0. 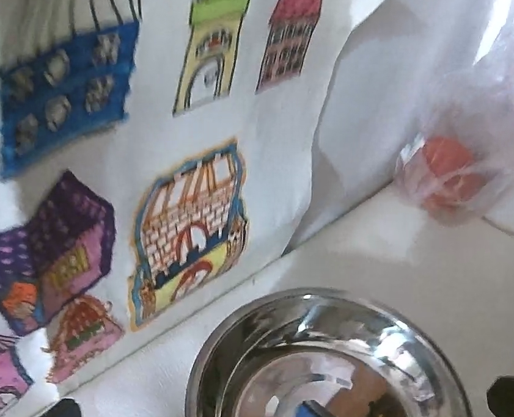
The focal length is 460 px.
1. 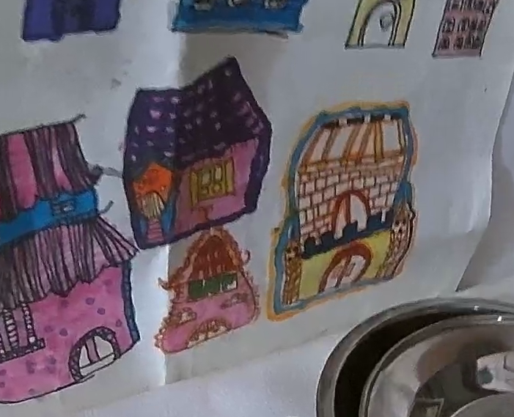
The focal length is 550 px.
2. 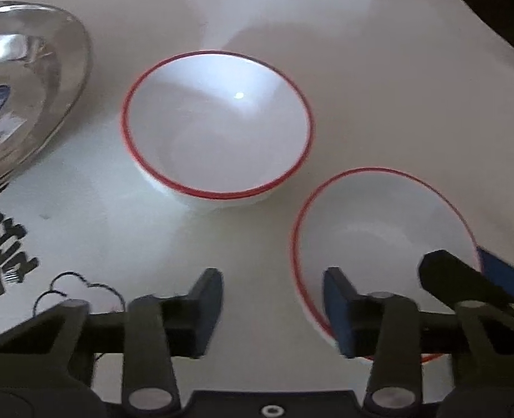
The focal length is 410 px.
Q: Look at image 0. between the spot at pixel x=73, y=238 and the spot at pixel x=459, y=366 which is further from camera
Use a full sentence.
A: Of the two, the spot at pixel x=73, y=238 and the spot at pixel x=459, y=366, the farther is the spot at pixel x=459, y=366.
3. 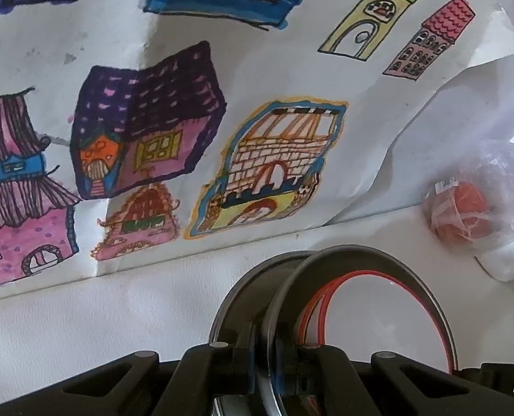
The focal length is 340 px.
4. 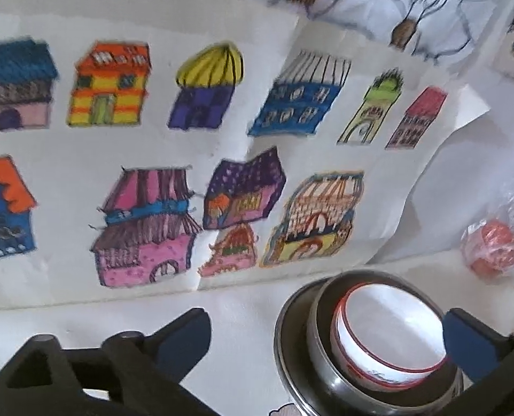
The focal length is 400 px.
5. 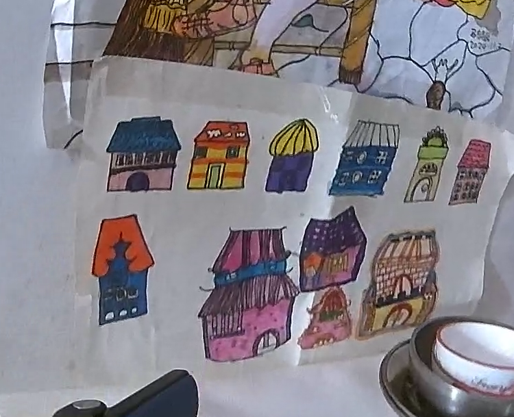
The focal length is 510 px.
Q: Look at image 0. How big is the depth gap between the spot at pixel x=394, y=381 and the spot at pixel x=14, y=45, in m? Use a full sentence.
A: From the viewpoint, the spot at pixel x=394, y=381 is farther than the spot at pixel x=14, y=45 by approximately 0.142 m.
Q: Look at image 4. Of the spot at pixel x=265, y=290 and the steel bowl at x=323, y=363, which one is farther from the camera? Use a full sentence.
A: Of the steel bowl at x=323, y=363 and the spot at pixel x=265, y=290, the one sitting further away is the spot at pixel x=265, y=290.
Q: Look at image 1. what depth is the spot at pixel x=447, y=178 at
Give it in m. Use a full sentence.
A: The camera's distance to the spot at pixel x=447, y=178 comes out to 0.282 m.
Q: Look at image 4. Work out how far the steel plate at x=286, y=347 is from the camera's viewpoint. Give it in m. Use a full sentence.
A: The steel plate at x=286, y=347 appears at a camera distance of 0.274 m.
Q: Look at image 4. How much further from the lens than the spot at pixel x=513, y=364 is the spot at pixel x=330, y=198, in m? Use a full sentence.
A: Taking the spot at pixel x=513, y=364 as the reference, the spot at pixel x=330, y=198 is farther away by 0.258 m.
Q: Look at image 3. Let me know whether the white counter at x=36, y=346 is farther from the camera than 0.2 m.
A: no
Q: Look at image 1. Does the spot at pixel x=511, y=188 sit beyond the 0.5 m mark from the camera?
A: no
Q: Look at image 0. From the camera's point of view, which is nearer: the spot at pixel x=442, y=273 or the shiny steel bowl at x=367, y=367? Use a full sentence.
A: The spot at pixel x=442, y=273 and the shiny steel bowl at x=367, y=367 differ in depth, and the closer of them is the shiny steel bowl at x=367, y=367.
